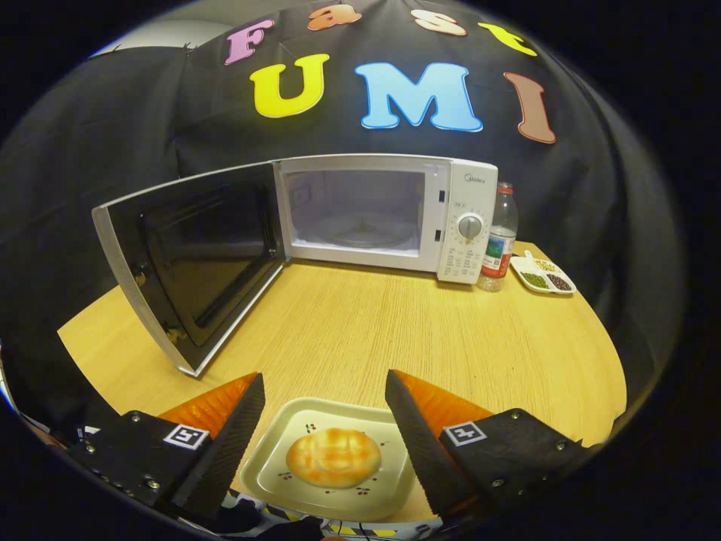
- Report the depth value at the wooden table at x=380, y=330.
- about 32.5 cm
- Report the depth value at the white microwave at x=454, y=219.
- about 35.7 cm
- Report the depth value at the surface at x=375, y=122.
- about 59.0 cm
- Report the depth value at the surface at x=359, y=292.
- about 40.0 cm
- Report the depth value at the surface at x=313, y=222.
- about 47.8 cm
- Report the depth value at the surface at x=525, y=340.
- about 29.1 cm
